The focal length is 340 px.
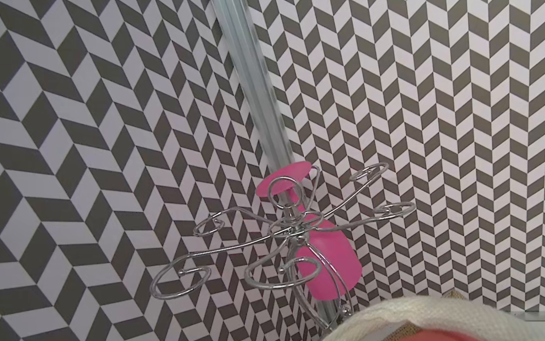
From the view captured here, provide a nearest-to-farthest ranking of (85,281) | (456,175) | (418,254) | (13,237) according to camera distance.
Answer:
(13,237) < (85,281) < (456,175) < (418,254)

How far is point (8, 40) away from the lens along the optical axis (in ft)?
1.03

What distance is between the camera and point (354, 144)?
19.74 inches

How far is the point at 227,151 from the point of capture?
0.49 meters

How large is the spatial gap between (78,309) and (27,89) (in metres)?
0.16

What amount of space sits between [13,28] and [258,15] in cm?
24.9

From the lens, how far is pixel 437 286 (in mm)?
545

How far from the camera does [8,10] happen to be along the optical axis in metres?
0.32

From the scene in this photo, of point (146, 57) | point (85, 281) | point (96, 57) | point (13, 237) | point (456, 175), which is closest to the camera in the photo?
point (13, 237)

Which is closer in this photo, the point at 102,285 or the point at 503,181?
the point at 102,285

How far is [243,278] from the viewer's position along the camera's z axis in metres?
0.49

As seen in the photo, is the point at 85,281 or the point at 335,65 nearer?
the point at 85,281

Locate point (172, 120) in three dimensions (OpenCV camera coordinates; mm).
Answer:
(-100, -48, 424)

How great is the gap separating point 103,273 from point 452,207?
17.24 inches

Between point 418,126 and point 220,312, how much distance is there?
350 millimetres

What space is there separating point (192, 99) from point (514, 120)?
0.41 metres

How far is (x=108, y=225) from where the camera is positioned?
356 millimetres

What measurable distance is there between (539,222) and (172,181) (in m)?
0.50

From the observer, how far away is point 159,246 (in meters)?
0.40

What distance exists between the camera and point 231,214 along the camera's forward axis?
19.03 inches

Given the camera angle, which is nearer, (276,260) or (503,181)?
(503,181)

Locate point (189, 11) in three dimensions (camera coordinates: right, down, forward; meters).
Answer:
(-0.086, -0.173, 0.459)

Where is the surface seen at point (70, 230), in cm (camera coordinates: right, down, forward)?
(-15.2, 4.8, 33.1)
